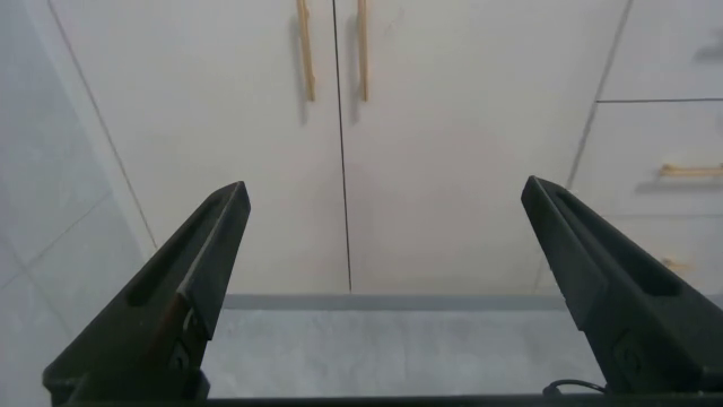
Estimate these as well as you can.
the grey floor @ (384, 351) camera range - 0.864 m
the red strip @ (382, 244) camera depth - No red strip visible
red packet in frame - No
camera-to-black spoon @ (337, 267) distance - No black spoon in this image
